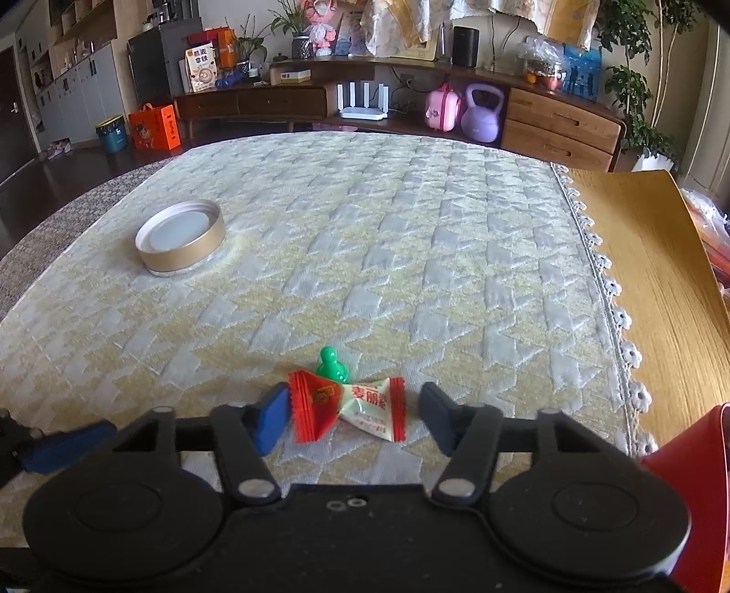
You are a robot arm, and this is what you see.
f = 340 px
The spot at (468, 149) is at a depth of 15 inches.
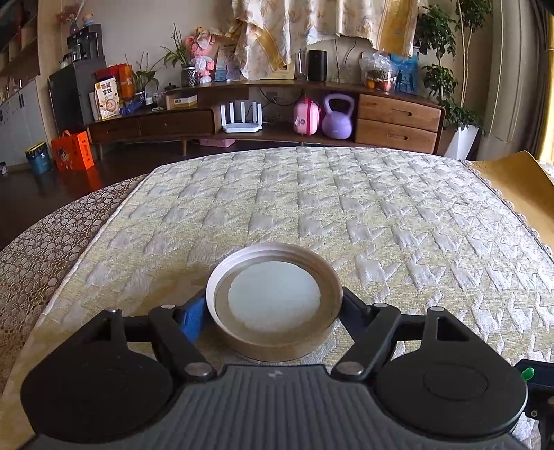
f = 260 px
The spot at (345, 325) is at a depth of 5 inches.
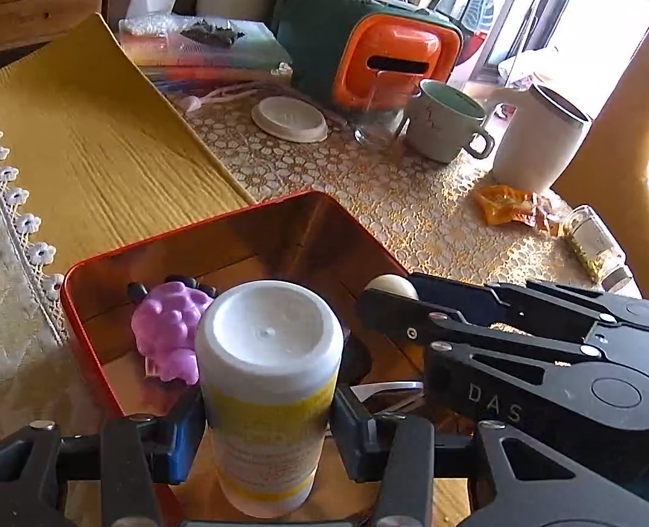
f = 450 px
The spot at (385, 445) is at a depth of 4 inches.
